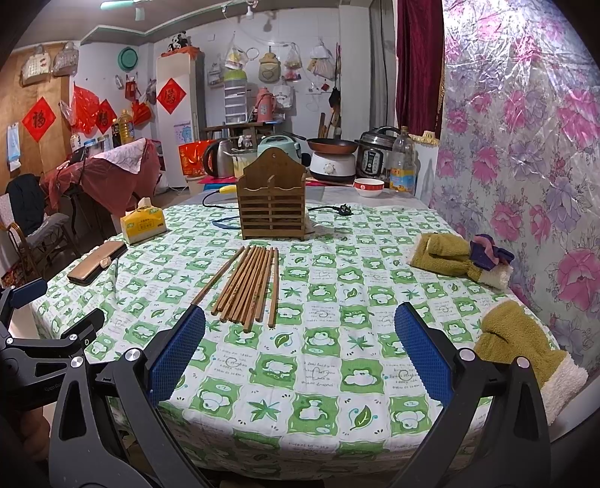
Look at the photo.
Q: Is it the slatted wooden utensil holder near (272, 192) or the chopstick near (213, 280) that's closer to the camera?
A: chopstick
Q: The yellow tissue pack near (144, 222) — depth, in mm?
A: 496
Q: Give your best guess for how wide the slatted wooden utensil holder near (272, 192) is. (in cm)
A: 14.5
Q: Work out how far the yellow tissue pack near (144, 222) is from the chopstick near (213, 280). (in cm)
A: 31.2
